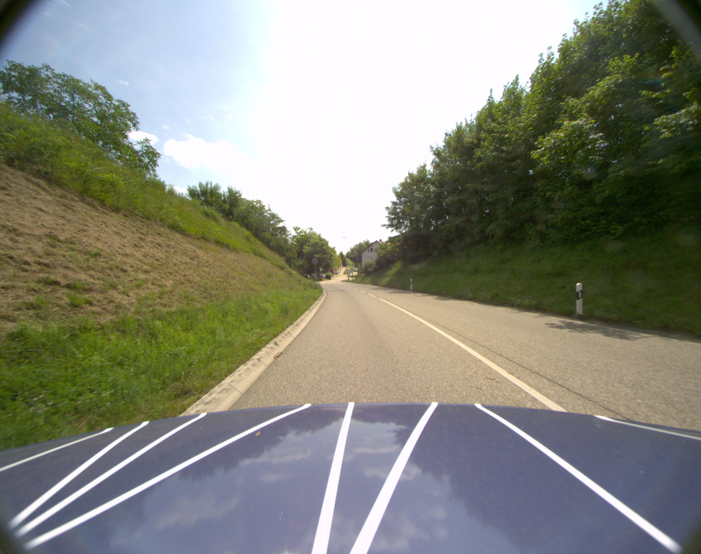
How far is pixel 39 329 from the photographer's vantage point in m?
3.06

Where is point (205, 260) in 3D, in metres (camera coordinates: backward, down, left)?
(-9.84, -0.75, 5.84)

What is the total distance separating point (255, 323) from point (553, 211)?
14022 mm

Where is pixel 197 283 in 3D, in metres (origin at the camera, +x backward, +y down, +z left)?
(-7.38, 0.13, 4.64)

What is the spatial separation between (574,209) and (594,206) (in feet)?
3.21

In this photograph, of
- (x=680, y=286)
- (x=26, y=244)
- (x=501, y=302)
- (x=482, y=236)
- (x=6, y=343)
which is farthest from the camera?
(x=482, y=236)

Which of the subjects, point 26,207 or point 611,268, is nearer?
point 26,207

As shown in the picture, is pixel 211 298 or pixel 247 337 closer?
pixel 247 337

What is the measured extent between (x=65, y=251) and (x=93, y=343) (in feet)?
7.80

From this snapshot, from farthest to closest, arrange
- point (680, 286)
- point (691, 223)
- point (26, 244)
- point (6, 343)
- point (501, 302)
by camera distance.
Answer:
point (501, 302) → point (691, 223) → point (680, 286) → point (26, 244) → point (6, 343)

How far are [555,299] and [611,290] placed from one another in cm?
160

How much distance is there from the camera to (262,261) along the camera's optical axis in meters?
19.5

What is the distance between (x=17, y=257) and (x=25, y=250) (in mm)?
314

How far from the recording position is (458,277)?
17376mm

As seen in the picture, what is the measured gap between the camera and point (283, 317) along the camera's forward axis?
8.15 meters

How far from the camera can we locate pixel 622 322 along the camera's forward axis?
6860 millimetres

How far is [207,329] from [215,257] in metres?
6.65

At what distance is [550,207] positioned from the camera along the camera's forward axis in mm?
12120

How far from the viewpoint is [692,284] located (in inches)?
254

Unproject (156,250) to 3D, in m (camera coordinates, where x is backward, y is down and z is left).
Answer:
(-7.39, -0.88, 5.87)

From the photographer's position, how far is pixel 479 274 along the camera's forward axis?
15.3m

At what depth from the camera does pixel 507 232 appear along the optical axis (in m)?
14.4

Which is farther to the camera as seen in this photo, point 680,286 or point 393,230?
point 393,230
